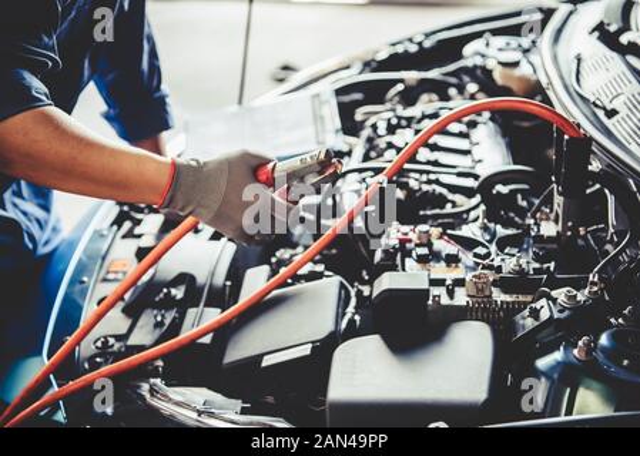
<question>What's the depth to the gray work glove at (225, 195)?
1) 1.4 m
2) 0.7 m</question>
<answer>1</answer>
<question>Check: the black plastic engine cover at (412, 379) nearer than 1 m to camera?
1) Yes
2) No</question>
<answer>2</answer>
<question>Could you estimate how far the spot at pixel (12, 386) is from the camera?
1) 2.2 m
2) 1.5 m</question>
<answer>2</answer>
